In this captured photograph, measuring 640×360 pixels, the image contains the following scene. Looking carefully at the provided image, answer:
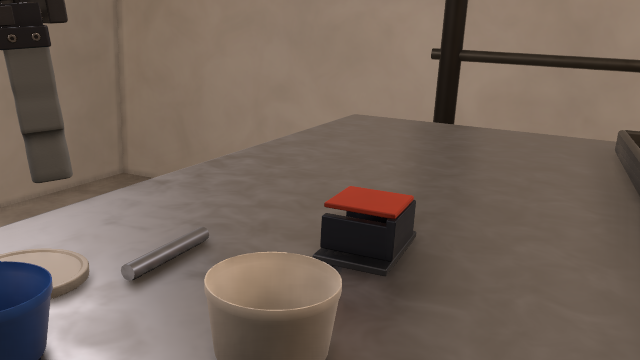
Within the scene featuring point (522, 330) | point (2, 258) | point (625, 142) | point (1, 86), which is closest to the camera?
point (522, 330)

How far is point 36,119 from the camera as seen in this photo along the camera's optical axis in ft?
0.970

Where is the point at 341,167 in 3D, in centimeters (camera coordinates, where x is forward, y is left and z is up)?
(99.6, -3.9, 2.3)

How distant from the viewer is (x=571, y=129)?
268.1 centimetres

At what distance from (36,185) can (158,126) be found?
82.3cm

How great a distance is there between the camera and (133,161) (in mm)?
3788

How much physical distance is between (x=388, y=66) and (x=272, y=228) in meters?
2.429

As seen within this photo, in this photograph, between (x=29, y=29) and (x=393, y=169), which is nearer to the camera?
(x=29, y=29)

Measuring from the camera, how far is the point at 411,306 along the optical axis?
48.9 centimetres

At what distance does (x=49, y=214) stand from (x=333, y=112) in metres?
2.537

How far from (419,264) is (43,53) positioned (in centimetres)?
41.4

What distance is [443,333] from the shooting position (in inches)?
17.56

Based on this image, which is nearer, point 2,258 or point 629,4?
point 2,258

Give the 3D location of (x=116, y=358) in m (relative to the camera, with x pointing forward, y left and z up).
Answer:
(0.390, 0.143, -0.126)

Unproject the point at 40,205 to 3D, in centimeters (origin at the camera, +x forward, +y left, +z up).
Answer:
(306.9, 155.0, -14.1)

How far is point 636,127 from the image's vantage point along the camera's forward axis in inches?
101.25

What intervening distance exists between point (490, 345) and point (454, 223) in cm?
30.0

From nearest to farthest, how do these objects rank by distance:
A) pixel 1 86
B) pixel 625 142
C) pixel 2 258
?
pixel 2 258 → pixel 625 142 → pixel 1 86

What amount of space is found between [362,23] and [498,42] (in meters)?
0.714

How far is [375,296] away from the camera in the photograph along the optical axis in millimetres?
504

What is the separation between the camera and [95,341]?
40.9cm

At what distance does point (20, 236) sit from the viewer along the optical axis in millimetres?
600

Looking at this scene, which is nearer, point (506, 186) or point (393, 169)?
point (506, 186)
